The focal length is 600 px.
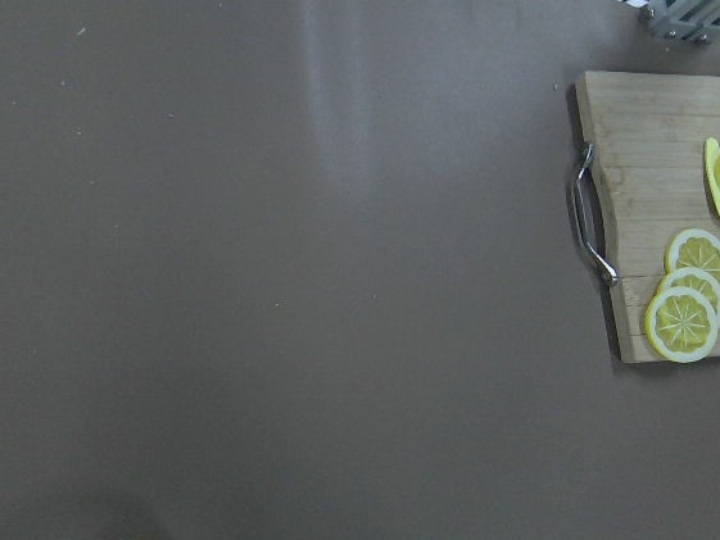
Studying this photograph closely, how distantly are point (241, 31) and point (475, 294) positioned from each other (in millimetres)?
265

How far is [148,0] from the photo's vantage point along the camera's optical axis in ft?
1.43

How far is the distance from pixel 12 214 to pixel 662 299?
465 mm

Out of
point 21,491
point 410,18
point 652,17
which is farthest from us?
point 652,17

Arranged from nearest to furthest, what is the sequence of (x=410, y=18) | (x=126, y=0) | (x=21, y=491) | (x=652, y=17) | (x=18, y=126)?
(x=21, y=491), (x=18, y=126), (x=126, y=0), (x=410, y=18), (x=652, y=17)

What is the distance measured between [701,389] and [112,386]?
1.441 feet

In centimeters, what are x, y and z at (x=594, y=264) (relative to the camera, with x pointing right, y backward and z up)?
(18.6, -47.6, 0.4)

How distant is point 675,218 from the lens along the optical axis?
0.48m

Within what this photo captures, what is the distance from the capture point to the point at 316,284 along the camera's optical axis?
1.385 ft

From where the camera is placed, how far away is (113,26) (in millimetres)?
427

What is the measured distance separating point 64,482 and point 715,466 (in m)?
0.47

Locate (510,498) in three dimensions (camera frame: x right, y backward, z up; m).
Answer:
(0.106, -0.423, -0.161)

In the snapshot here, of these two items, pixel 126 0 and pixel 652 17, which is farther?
pixel 652 17

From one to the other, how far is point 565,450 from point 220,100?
0.36 m

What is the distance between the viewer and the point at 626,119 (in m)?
0.49

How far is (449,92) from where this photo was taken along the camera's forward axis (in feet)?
1.57

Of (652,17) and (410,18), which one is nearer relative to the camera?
(410,18)

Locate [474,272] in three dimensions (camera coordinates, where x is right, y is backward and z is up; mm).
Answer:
(86, -451, -2)

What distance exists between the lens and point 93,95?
1.355ft

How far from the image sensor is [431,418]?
1.384 feet

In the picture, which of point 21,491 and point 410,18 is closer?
point 21,491

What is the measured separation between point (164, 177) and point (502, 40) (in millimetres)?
297

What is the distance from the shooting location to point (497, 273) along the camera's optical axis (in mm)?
456
